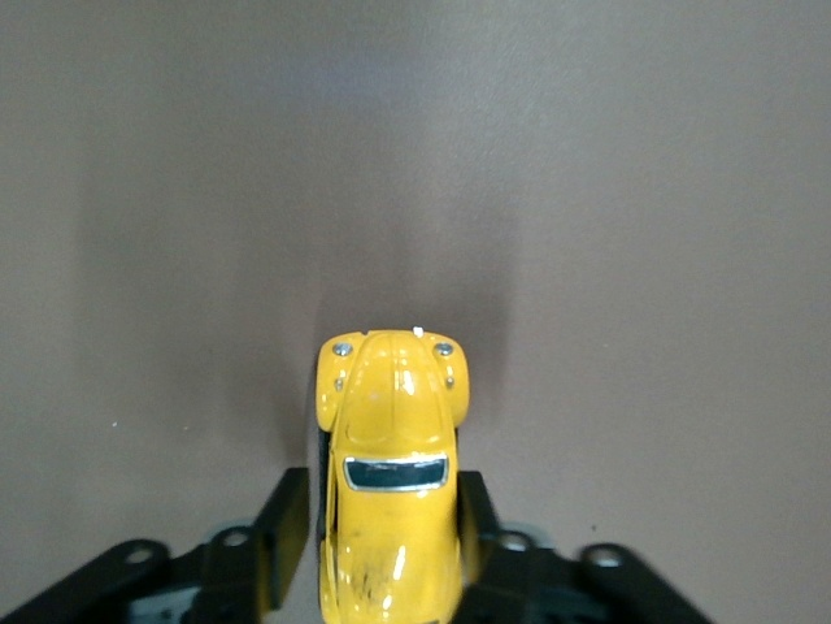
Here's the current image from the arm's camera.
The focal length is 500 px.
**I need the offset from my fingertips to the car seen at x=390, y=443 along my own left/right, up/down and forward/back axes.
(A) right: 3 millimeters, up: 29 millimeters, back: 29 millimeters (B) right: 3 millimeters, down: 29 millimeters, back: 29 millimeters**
(A) right: 3 millimeters, up: 29 millimeters, back: 29 millimeters

